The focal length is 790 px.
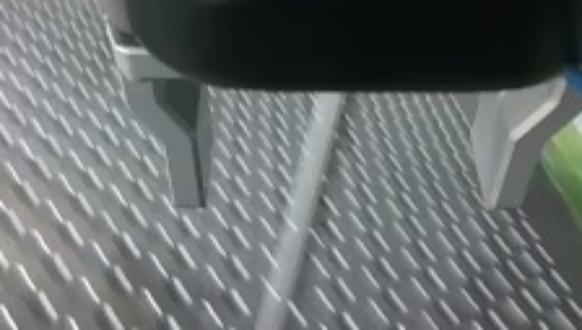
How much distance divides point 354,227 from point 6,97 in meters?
0.168

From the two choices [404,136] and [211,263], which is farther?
[404,136]

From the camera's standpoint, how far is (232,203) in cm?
32.7

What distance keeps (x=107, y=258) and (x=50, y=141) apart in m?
0.083

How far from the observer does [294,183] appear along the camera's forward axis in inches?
14.05

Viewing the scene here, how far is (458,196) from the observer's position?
391mm

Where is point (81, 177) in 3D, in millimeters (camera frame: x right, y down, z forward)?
(-83, 5, 314)

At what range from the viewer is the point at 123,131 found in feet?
1.179

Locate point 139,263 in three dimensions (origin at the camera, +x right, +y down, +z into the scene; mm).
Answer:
(-53, 34, 275)

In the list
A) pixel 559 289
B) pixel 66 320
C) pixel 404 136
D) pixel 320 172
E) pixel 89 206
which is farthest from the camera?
pixel 404 136

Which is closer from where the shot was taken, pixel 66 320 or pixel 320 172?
pixel 66 320

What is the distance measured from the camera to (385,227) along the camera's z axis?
1.125ft

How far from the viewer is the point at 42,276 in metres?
0.256

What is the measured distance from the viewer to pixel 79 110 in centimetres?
36.6

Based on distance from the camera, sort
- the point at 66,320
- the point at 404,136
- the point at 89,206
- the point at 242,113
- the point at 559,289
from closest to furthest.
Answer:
the point at 66,320 < the point at 89,206 < the point at 559,289 < the point at 242,113 < the point at 404,136

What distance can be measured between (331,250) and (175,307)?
0.078 metres

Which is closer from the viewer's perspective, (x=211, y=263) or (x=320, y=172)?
(x=211, y=263)

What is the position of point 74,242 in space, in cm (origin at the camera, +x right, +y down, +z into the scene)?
(-7.6, 2.7, 27.6)

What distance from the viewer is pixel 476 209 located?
0.382 meters

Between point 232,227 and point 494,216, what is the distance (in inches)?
5.53

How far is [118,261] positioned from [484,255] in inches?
6.30

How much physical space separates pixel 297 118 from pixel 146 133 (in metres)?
0.094

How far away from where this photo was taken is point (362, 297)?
292mm
